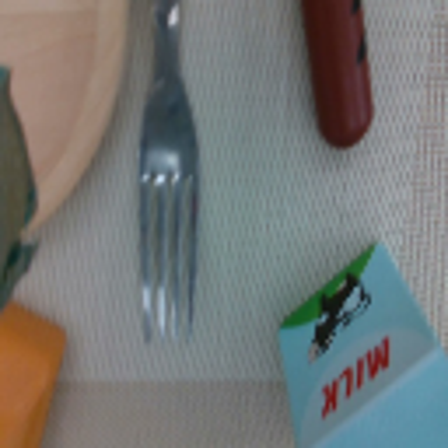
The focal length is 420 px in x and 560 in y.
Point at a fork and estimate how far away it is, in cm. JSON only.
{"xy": [162, 176], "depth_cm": 15.5}
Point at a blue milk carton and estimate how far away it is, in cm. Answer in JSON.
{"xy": [365, 358], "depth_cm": 13.0}
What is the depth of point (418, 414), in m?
0.120
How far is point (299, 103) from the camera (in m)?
0.155
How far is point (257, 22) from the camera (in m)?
0.151
